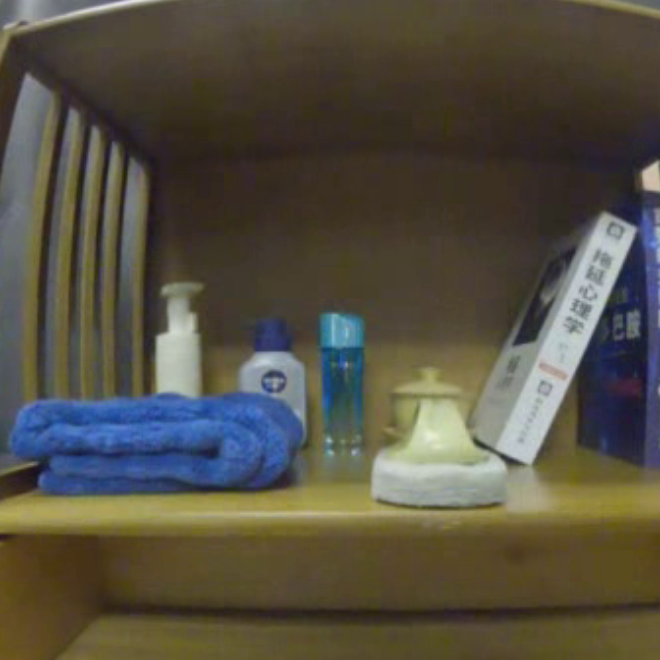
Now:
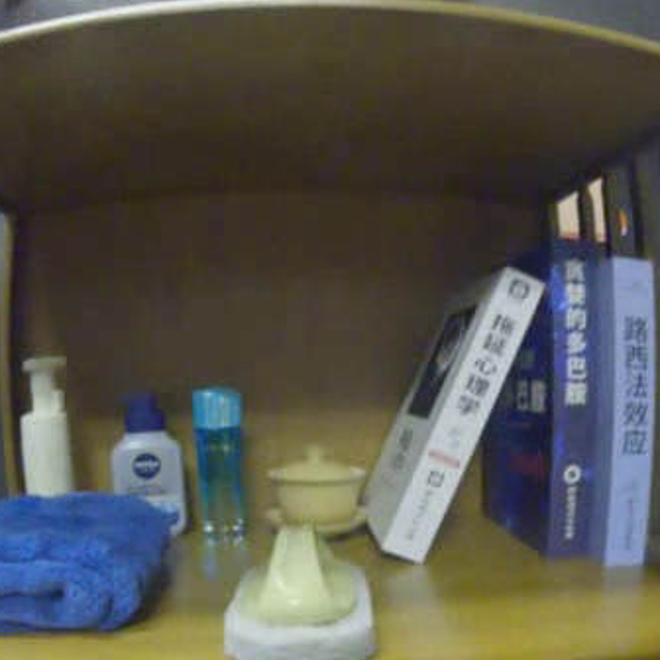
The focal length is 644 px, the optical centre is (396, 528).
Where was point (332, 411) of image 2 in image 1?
[442, 346]
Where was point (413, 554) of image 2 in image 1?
[524, 457]
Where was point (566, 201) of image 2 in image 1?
[650, 168]
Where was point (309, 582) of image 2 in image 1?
[452, 432]
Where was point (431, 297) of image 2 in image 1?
[532, 249]
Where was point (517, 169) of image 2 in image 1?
[605, 138]
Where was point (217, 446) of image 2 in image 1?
[341, 364]
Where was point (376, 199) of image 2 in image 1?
[481, 163]
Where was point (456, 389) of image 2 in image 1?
[562, 313]
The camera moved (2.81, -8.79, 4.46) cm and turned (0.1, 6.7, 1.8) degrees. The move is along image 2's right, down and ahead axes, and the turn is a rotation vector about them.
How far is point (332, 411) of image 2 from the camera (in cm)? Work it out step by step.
Same point in image 1: (442, 346)
Lens distortion: too large to triangulate
Depth ≈ 60.5 cm
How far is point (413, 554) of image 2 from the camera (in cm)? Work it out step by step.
Same point in image 1: (524, 457)
Lens distortion: too large to triangulate
Depth ≈ 47.1 cm
